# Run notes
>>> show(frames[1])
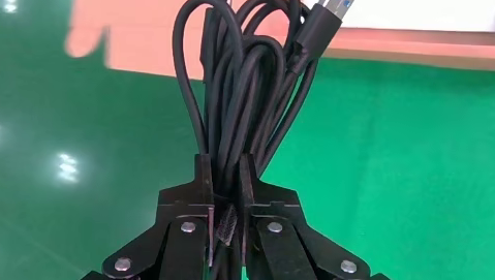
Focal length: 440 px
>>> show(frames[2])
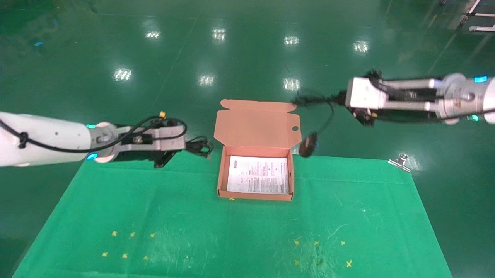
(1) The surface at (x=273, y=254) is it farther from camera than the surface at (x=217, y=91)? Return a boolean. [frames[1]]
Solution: False
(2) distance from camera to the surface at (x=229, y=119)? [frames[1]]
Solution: I'd estimate 15.5 centimeters.
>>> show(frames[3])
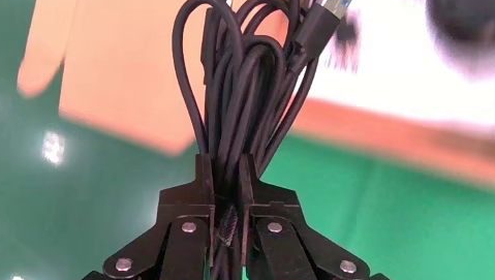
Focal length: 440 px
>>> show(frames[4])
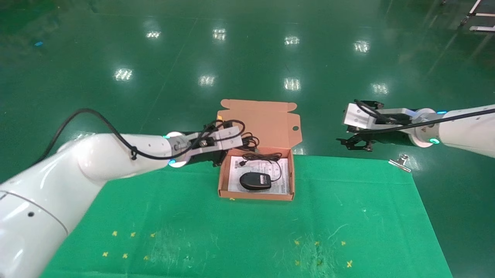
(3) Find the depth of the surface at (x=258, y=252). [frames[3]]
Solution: About 11.5 centimeters from the camera.
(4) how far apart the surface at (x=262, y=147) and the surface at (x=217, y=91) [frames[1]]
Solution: Estimated: 2.7 centimeters.
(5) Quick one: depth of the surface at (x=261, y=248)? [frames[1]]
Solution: Roughly 11.2 centimeters from the viewpoint.
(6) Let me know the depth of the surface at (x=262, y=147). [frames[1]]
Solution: Depth: 16.4 centimeters.
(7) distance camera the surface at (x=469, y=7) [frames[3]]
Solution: 27.3 centimeters, roughly.
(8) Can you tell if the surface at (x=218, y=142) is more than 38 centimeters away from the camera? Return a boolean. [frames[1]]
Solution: False
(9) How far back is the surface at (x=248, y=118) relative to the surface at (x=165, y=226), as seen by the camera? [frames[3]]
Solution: It's 3.6 centimeters farther away.
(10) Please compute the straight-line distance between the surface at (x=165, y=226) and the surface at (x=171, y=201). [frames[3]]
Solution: Around 1.4 centimeters, point to point.
